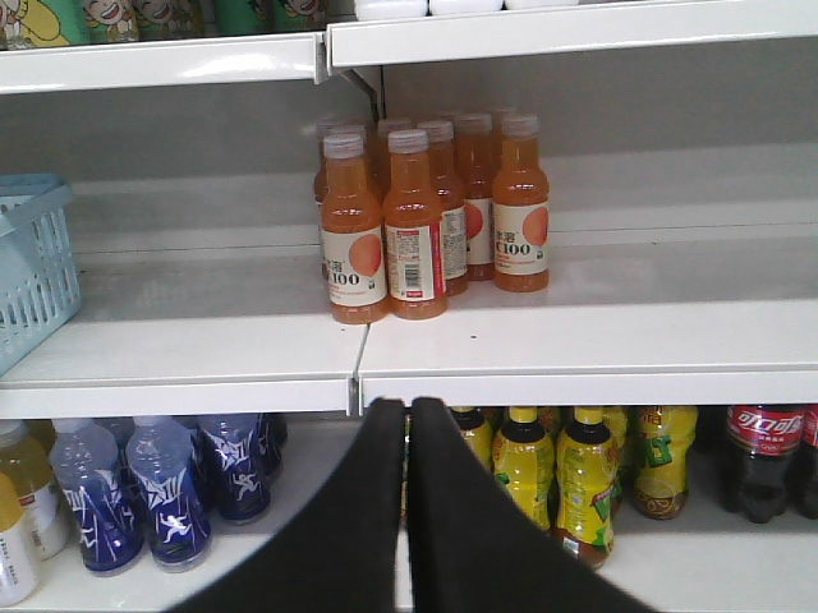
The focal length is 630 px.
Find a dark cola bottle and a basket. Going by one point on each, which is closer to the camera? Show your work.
Dark cola bottle: pixel (763, 461), depth ≈ 73.1 cm
Basket: pixel (32, 268), depth ≈ 66.0 cm
Depths: 66.0 < 73.1
Closer: basket
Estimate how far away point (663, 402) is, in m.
0.560
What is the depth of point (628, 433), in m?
0.777
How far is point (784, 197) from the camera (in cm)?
82.5
